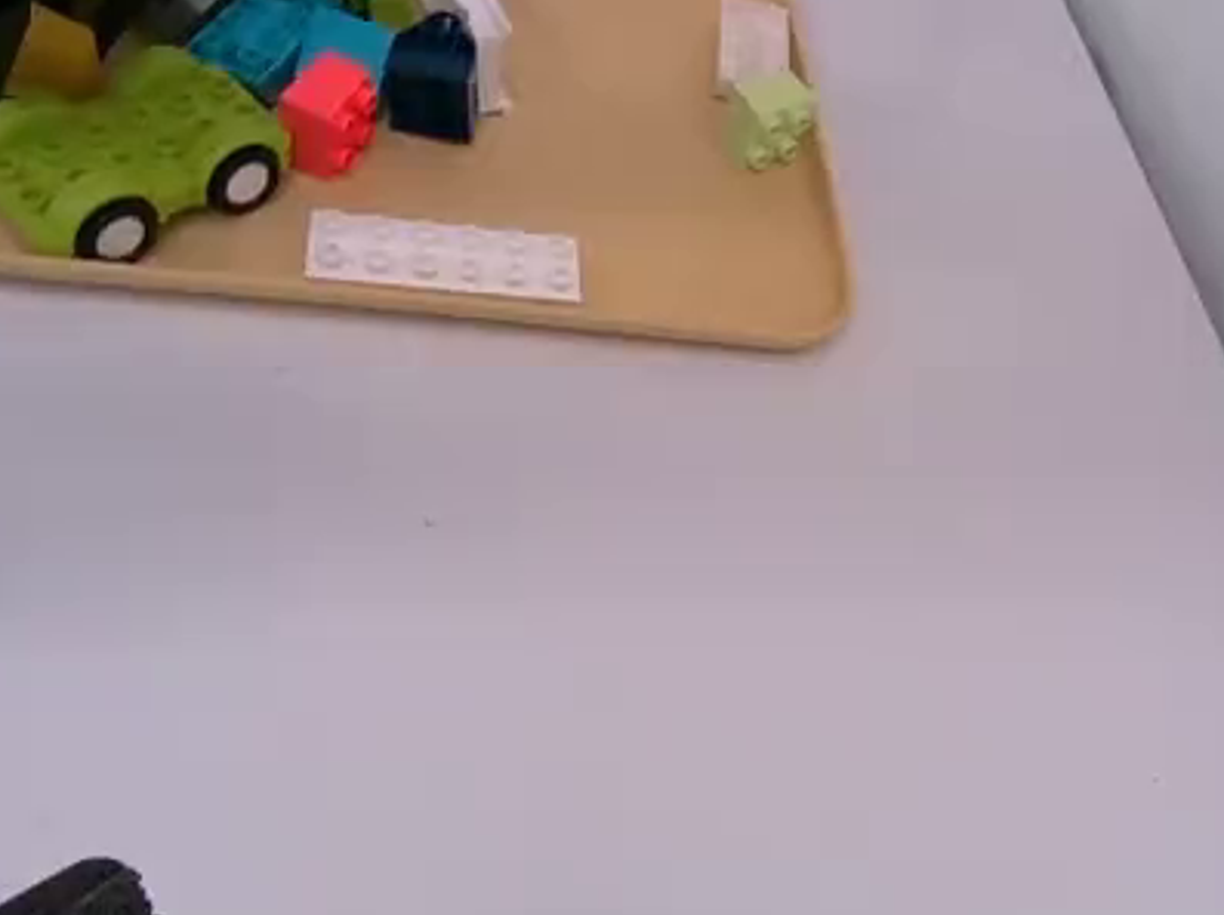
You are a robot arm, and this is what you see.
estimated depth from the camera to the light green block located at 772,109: 49.9 cm.
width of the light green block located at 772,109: 3.6 cm.
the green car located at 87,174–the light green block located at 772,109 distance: 25.7 cm.
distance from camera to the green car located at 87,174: 39.4 cm.
